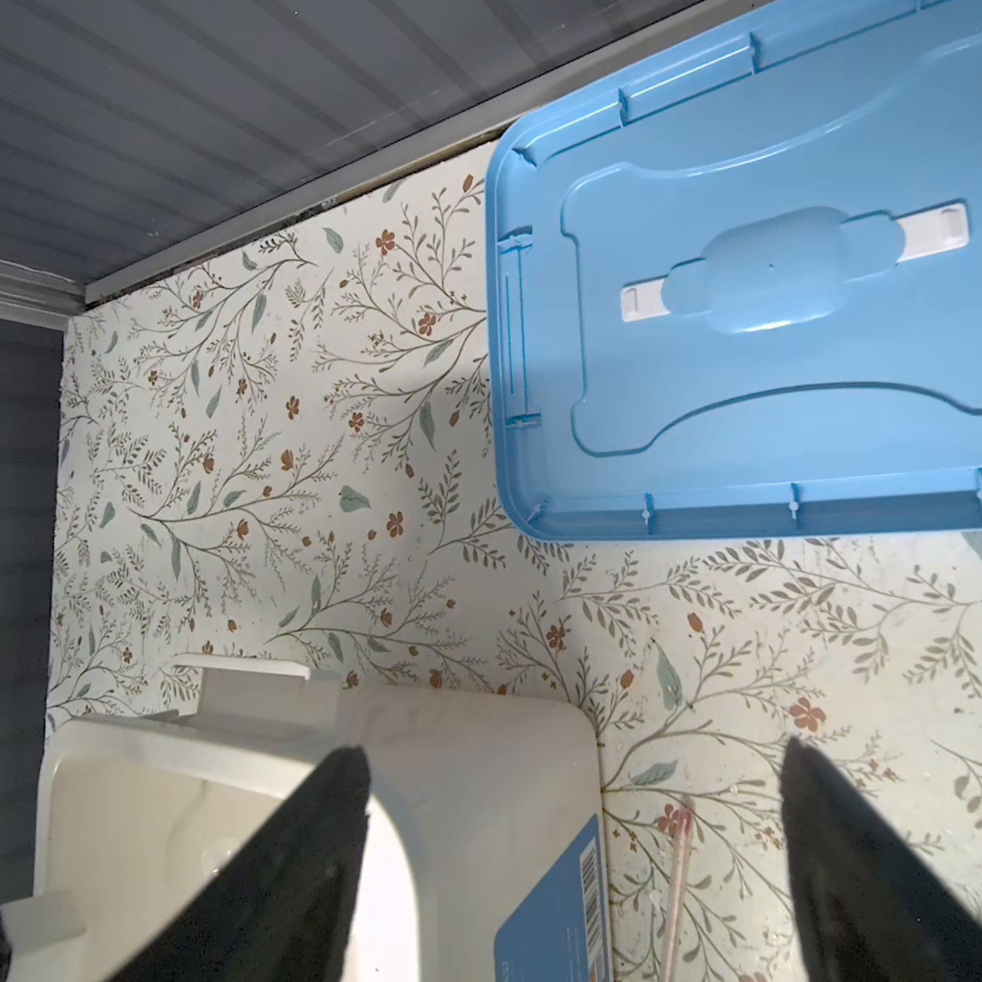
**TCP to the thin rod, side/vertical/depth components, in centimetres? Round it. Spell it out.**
five centimetres right; twenty-five centimetres down; eleven centimetres forward

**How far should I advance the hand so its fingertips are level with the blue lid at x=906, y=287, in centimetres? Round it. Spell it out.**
twenty-one centimetres

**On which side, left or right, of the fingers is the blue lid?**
right

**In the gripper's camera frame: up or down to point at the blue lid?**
up

